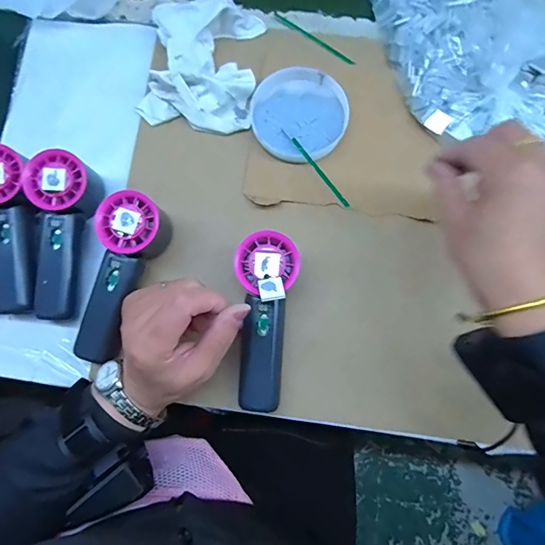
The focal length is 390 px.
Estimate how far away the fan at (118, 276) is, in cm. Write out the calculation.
Edges: (147, 196), (74, 352)
True span ≈ 16.3 cm
Span in pixels = √((147 − 74)² + (352 − 196)²) = 172 px
Distance = focal length × true span / span in pixels = 390 × 16.3 / 172 = 37.0 cm
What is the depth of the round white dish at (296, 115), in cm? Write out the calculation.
Edges: (250, 114), (349, 114)
True span ≈ 10.5 cm
Span in pixels = 349 − 250 = 99 px
Distance = focal length × true span / span in pixels = 390 × 10.5 / 99 = 41.4 cm
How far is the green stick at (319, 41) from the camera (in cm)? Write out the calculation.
Edges: (273, 14), (354, 64)
True span ≈ 10.8 cm
Span in pixels = √((354 − 273)² + (64 − 14)²) = 95 px
Distance = focal length × true span / span in pixels = 390 × 10.8 / 95 = 44.3 cm
